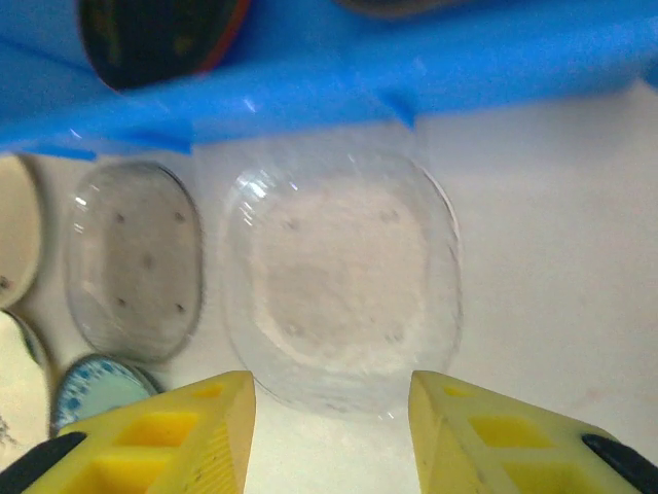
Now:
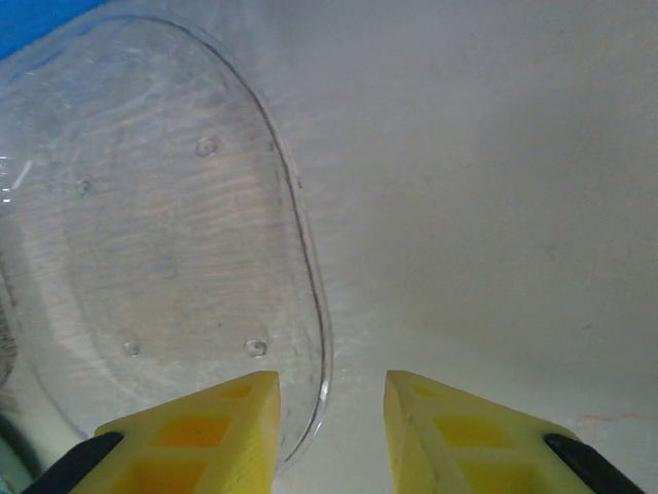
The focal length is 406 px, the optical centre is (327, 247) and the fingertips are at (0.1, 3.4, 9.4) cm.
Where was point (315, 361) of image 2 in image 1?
[440, 350]
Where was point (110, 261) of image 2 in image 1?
[296, 272]
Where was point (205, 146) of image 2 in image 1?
[387, 215]
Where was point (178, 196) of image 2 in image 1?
[359, 240]
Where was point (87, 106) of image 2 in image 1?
[308, 179]
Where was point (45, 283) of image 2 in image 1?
[240, 279]
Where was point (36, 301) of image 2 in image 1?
[228, 289]
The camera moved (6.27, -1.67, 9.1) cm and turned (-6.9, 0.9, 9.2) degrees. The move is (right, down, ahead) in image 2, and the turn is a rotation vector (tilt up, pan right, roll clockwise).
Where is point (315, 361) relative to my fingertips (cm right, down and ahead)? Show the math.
Match in image 1: (440, 350)
Lens distortion: small
With the camera's turn undone = (440, 350) rotated by (6.9, -0.9, -9.2) degrees = (442, 281)
Disparity in x = 442 - 315 = 127 px
Pixels from centre = 442 - 327 = 115 px
Depth = (focal length * move right - pixels from centre * move ahead) / disparity = (406 * 6.27 - 115 * 9.1) / 127 = (2545.62 - 1046.5) / 127 = 1499.12 / 127 = 11.8 cm
Right of the camera = (x - centre x) * depth / focal length = (315 - 327) * 11.8 / 406 = -0.3 cm
Down from the camera = (y - centre y) * depth / focal length = (361 - 247) * 11.8 / 406 = 3.3 cm
Offset = (right, down, depth) - fingertips = (-0.3, 3.3, 11.8) - (0.1, 3.4, 9.4) = (-0.4, -0.1, 2.4) cm
Would the fingertips close on that exact spot? no
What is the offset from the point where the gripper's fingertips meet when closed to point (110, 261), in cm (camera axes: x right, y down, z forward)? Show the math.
Match in image 1: (296, 272)
Lens distortion: small
With the camera's turn undone = (296, 272) rotated by (6.9, -0.9, -9.2) degrees = (290, 228)
Disparity in x = 290 - 110 = 180 px
Pixels from centre = 290 - 327 = -37 px
Depth = (focal length * move right - pixels from centre * move ahead) / disparity = (406 * 6.27 - (-37) * 9.1) / 180 = (2545.62 - (-336.7)) / 180 = 2882.32 / 180 = 16.0 cm
Right of the camera = (x - centre x) * depth / focal length = (110 - 327) * 16.0 / 406 = -8.6 cm
Down from the camera = (y - centre y) * depth / focal length = (261 - 247) * 16.0 / 406 = 0.6 cm
Offset = (right, down, depth) - fingertips = (-8.6, 0.6, 16.0) - (0.1, 3.4, 9.4) = (-8.7, -2.8, 6.6) cm
Would the fingertips close on that exact spot? no
